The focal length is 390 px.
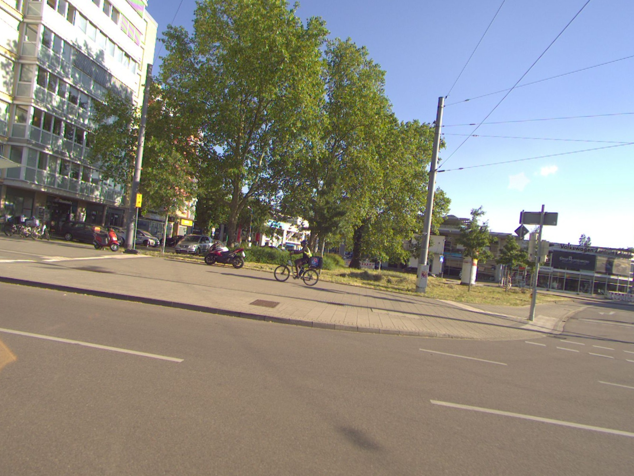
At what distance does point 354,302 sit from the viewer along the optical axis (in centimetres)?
1356

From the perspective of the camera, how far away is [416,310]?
13.5 meters

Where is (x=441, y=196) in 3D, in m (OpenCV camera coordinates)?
(14.02, -4.49, 44.37)

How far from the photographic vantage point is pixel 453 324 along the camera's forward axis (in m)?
11.6

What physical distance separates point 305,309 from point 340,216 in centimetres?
1193

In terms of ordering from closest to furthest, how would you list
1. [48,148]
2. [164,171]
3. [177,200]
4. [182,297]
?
1. [182,297]
2. [177,200]
3. [164,171]
4. [48,148]

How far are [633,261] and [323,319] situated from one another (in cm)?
7414

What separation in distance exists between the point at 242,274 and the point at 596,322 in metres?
17.2

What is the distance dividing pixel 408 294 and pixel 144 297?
42.6 feet

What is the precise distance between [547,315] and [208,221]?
55733mm

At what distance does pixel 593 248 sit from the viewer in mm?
60393

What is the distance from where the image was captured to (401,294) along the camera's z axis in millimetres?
18244

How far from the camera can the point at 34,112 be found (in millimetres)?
28549

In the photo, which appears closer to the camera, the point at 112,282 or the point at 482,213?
the point at 112,282

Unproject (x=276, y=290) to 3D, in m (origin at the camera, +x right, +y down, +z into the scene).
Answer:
(-1.45, 1.78, 13.86)

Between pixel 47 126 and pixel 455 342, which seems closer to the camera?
pixel 455 342

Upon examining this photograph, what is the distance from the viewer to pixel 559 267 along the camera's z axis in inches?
2563

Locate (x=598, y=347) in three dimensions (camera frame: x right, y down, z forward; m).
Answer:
(7.80, 2.93, 10.83)

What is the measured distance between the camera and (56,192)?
29.5 m

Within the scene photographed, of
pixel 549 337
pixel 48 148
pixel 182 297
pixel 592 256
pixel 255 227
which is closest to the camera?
pixel 182 297

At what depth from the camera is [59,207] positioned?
3306 cm

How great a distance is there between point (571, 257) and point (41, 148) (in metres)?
67.6

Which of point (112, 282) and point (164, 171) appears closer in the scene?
point (112, 282)
